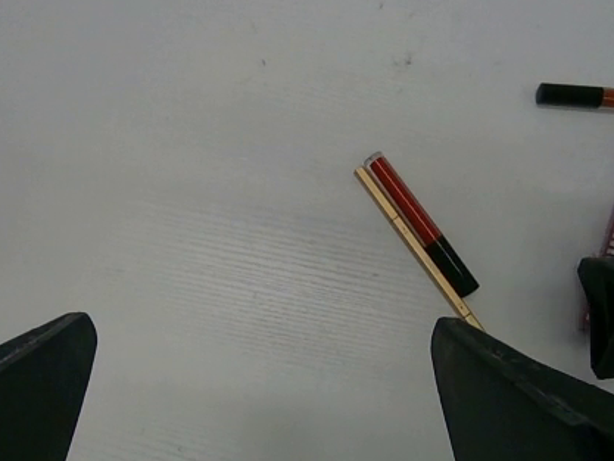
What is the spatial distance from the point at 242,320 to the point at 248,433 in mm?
66

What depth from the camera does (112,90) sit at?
1.234 ft

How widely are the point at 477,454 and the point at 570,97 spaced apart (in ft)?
1.043

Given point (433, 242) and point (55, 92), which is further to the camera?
point (55, 92)

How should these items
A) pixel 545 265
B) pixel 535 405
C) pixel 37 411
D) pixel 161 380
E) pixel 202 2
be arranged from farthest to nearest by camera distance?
pixel 202 2
pixel 545 265
pixel 161 380
pixel 37 411
pixel 535 405

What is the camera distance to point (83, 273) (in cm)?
34.8

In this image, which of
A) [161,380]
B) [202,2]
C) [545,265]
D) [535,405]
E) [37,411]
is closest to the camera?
[535,405]

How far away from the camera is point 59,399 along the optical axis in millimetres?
124

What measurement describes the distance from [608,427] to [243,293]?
0.283m

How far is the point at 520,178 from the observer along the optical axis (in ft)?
1.216

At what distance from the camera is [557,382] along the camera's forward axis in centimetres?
9.8

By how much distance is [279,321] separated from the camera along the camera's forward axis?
0.345 meters

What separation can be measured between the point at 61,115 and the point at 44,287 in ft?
0.371

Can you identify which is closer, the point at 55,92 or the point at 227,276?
the point at 227,276

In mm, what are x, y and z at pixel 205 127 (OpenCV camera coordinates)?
(-66, -66, 372)

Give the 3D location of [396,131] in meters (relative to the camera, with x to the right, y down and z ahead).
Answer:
(0.057, -0.063, 0.375)

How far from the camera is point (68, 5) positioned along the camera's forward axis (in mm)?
389

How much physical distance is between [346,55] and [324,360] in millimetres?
199

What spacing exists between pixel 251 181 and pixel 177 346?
0.366ft

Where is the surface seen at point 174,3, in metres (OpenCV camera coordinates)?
(-0.090, -0.153, 0.392)

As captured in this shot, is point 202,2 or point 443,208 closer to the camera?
point 443,208

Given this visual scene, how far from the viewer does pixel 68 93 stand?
375 mm

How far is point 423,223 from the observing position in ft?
1.159
